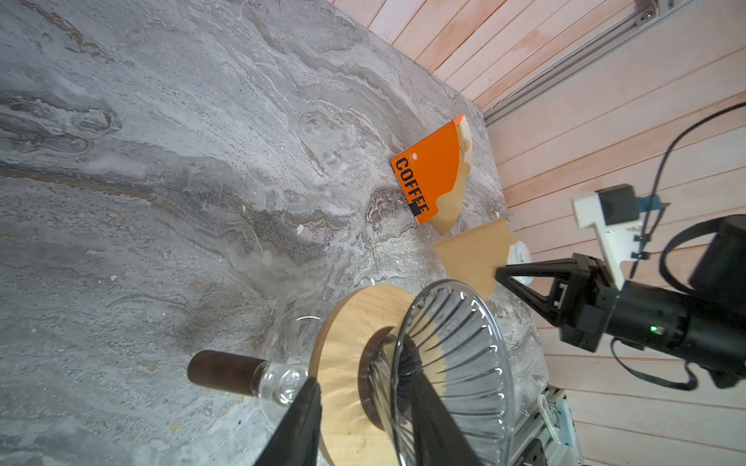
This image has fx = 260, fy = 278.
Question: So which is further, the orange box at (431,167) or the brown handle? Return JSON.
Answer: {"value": "orange box"}

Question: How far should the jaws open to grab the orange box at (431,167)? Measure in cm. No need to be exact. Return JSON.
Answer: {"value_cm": 11}

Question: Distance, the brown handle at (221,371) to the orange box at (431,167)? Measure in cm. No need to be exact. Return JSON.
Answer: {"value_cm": 35}

